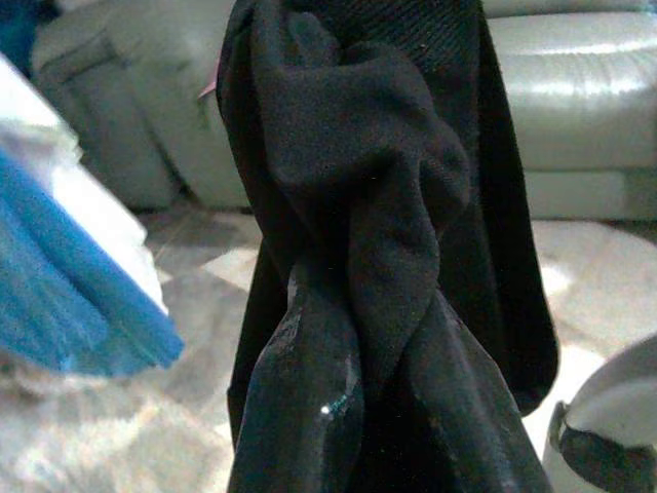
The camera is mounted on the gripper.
[request] So how far away from us is the spot at (613, 183) in this picture?
[reply] It's 97.2 centimetres away.
[request] From where this photo was taken, how far away is the spot at (461, 33)?
[reply] 9.5 centimetres, roughly.
[request] How much distance lies between the spot at (319, 255) and the spot at (461, 33), point to point?
[reply] I get 6.4 centimetres.
[request] From the camera, how far is the spot at (257, 40)?
[reply] Somewhere near 8.4 centimetres.
